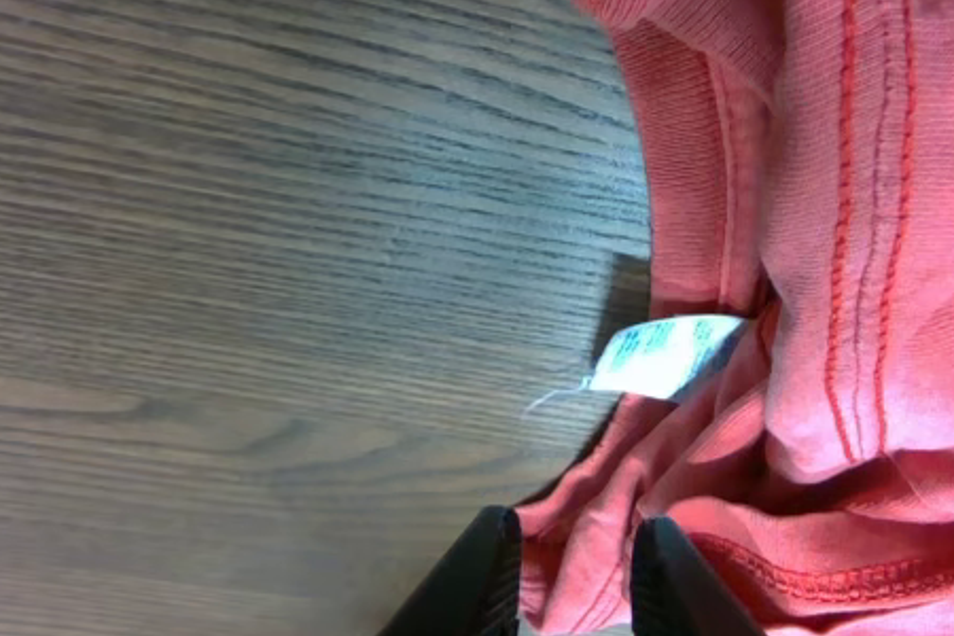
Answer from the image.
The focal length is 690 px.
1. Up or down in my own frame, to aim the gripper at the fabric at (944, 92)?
up
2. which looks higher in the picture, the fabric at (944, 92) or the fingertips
the fabric at (944, 92)
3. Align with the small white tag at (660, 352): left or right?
right
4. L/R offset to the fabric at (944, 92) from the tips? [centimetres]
5.1 centimetres to the right
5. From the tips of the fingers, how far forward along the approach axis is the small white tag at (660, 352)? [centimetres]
6.1 centimetres
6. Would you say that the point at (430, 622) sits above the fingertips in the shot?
no
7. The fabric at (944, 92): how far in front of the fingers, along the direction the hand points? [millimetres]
26 millimetres
